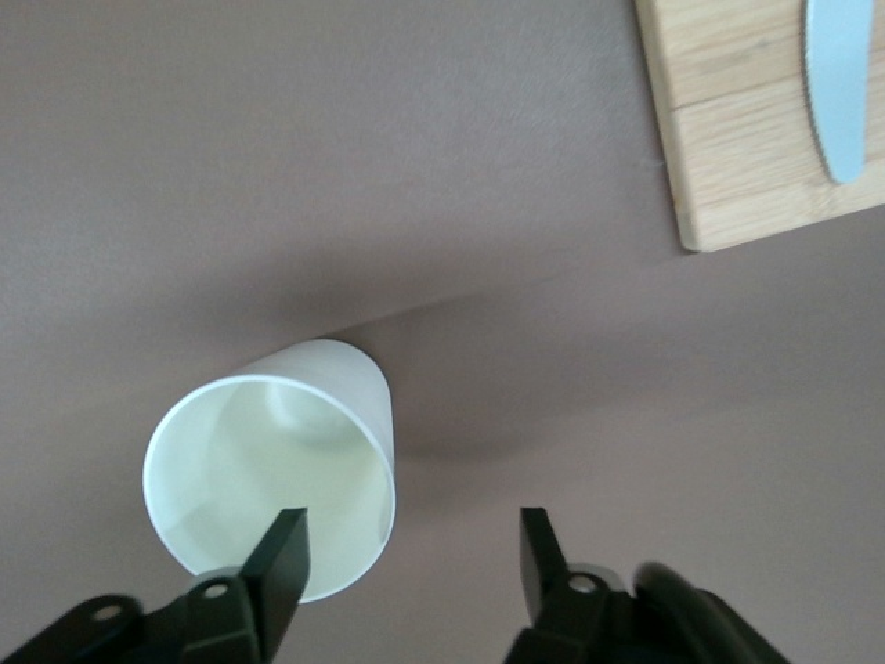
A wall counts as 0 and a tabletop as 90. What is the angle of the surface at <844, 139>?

86 degrees

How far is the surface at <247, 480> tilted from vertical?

12 degrees

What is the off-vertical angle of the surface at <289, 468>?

17 degrees

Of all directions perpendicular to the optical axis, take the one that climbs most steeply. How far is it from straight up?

77 degrees

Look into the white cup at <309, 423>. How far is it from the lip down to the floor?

3.0 inches

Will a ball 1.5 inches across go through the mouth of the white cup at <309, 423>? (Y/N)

Y

